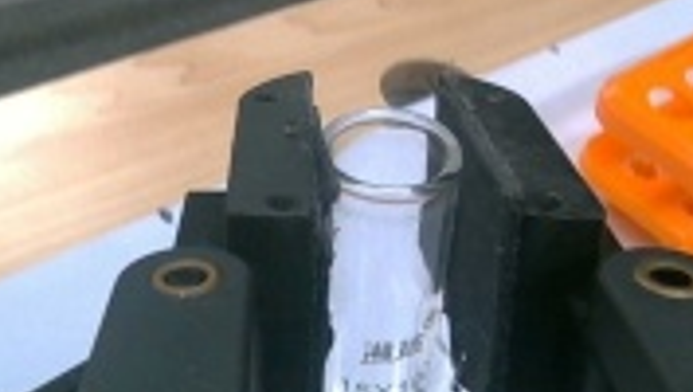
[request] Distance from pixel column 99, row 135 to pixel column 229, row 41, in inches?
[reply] 3.4 inches.
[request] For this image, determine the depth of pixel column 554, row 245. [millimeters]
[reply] 80 millimeters.
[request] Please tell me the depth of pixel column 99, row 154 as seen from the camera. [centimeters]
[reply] 32.1 centimeters.
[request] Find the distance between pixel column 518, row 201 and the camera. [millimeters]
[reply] 80 millimeters.
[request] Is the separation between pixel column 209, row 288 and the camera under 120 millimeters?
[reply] Yes.
